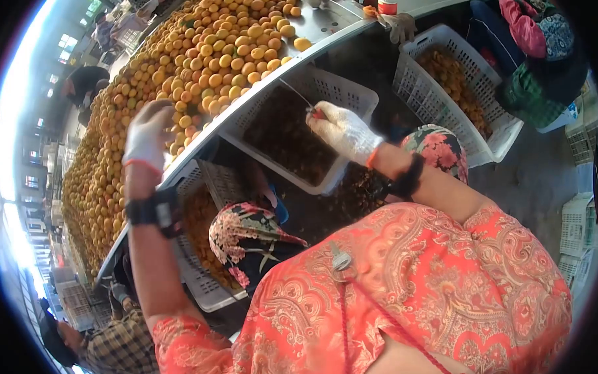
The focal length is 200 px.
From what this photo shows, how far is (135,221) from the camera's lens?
0.208 metres

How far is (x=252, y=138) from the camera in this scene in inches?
35.23

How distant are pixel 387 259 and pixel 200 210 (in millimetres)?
863

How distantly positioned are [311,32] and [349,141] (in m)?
0.433

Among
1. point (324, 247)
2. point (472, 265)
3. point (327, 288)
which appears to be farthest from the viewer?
point (324, 247)

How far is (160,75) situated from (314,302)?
80.0 centimetres

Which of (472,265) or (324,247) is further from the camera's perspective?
(324,247)

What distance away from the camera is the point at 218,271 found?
0.778 metres

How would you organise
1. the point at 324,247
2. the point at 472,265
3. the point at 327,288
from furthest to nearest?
1. the point at 324,247
2. the point at 327,288
3. the point at 472,265

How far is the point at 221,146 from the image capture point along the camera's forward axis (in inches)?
39.57

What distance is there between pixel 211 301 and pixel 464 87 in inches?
55.94

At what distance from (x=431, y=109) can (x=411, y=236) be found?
0.698 metres

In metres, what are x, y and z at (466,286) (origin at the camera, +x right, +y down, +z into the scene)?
(0.147, 0.090, 0.116)

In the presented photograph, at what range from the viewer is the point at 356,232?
0.837 ft

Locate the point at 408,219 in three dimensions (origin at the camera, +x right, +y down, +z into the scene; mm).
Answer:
(132, 40, 218)

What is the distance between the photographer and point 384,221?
9.28 inches

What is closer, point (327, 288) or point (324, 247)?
point (327, 288)

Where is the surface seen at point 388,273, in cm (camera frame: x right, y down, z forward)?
(9.1, 8.9, 18.0)

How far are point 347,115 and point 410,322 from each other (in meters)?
0.282

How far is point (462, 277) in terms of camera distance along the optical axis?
12.7 cm

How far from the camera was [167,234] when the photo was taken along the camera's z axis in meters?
0.225

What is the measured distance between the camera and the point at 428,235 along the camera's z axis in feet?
0.619
